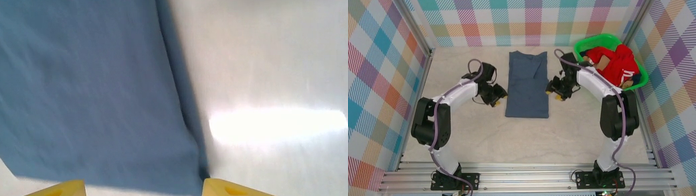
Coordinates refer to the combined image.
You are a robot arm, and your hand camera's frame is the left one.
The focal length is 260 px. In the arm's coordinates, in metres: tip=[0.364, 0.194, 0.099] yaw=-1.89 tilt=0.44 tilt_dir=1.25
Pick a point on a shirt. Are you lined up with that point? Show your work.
Shirt: at (68, 59)
Where the gripper would land: (202, 93)
Gap right in the image ≈ -0.098 m
Gap up in the image ≈ 0.011 m
Image right, in the arm's axes = (cos(yaw), sin(yaw)) = (cos(-1.89), sin(-1.89)) = (-0.314, -0.949)
Image up, in the arm's axes = (-sin(yaw), cos(yaw)) = (0.949, -0.314)
Move = gap right · image right + gap up · image up = -0.098 · (-0.314, -0.949) + 0.011 · (0.949, -0.314) = (0.041, 0.090) m
Goal = tip + move = (0.364, 0.194) + (0.041, 0.090) = (0.405, 0.284) m
Length of the move = √(0.041² + 0.090²) = 0.099 m
Lined up (within 0.02 m)? 0.099 ≥ 0.02, so no
